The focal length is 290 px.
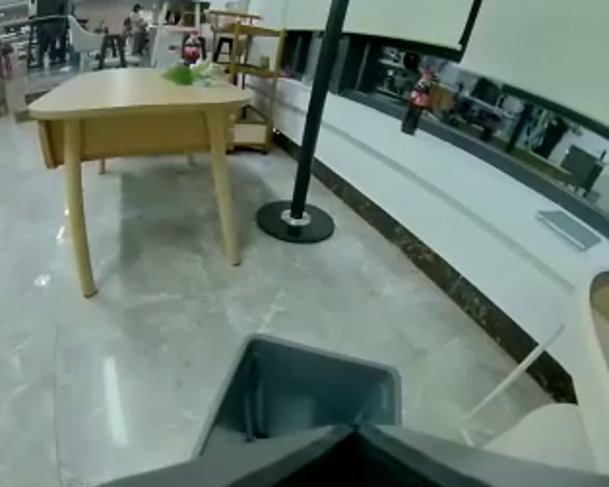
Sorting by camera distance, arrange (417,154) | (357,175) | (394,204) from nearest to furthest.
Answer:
(417,154), (394,204), (357,175)

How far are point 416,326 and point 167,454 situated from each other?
26.40 inches

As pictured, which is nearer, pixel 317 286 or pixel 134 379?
pixel 134 379

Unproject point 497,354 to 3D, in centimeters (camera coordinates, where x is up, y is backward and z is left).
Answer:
(-31.9, -70.2, -56.4)

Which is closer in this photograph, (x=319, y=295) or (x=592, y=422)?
(x=592, y=422)

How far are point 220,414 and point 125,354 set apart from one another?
1.495ft

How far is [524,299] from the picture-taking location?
654 mm

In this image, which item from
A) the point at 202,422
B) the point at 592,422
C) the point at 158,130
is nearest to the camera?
the point at 592,422

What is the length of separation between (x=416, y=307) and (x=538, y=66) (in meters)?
0.860

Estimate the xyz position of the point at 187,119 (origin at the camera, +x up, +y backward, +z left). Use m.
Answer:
(0.271, -0.619, 0.257)

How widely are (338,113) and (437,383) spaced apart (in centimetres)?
120.3

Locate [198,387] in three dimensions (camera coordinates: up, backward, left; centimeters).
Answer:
(-28.0, -53.8, 22.0)

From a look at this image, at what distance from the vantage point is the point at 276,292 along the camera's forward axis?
0.803 metres

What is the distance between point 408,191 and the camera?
1.009 metres

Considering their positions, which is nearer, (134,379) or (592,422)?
(592,422)

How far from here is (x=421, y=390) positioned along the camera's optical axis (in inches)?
23.03

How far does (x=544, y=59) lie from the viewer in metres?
0.653

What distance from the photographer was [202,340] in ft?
2.085

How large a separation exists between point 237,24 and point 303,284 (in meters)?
1.321

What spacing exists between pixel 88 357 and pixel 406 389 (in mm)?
712

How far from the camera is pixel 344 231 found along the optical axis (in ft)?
3.742

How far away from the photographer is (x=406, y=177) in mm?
1007

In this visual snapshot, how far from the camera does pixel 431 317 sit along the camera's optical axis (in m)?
0.802
